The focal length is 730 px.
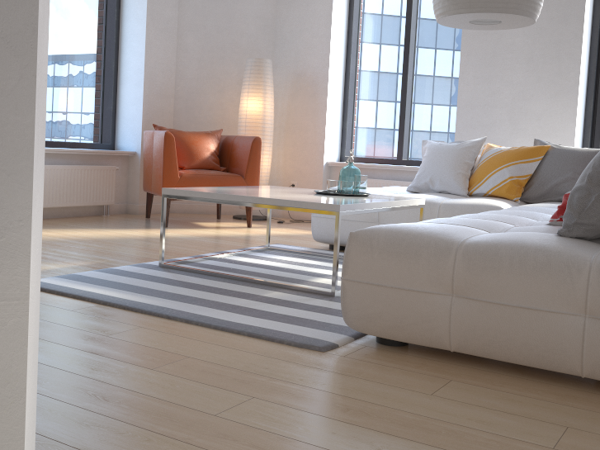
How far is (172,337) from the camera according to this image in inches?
102

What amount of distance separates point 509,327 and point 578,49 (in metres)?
4.30

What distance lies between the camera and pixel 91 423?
1.77m

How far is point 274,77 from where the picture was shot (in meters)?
7.42

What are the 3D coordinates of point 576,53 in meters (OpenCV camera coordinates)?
(2.23, -1.39, 5.96)

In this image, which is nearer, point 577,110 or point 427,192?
point 427,192

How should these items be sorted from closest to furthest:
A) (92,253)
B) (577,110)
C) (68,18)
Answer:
(92,253), (577,110), (68,18)

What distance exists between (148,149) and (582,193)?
447cm

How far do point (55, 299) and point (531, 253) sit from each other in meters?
1.93

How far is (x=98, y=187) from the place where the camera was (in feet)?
21.4

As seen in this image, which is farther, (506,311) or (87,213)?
(87,213)

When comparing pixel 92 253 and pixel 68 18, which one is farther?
pixel 68 18

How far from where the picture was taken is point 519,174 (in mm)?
5052

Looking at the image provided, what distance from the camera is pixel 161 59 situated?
22.9 ft

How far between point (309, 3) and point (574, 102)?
2.71 meters

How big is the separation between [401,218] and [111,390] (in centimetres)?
310

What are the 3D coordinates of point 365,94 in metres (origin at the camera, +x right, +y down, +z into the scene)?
(0.66, -1.33, 7.43)

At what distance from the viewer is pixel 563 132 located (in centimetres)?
605

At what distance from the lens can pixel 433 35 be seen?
7.03 meters

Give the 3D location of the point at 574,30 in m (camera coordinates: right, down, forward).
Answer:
(2.21, -1.58, 5.96)

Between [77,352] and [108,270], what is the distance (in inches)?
58.0

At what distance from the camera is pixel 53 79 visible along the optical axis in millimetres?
6466

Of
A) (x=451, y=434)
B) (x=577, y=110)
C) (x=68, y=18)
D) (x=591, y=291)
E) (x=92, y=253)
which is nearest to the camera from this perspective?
(x=451, y=434)
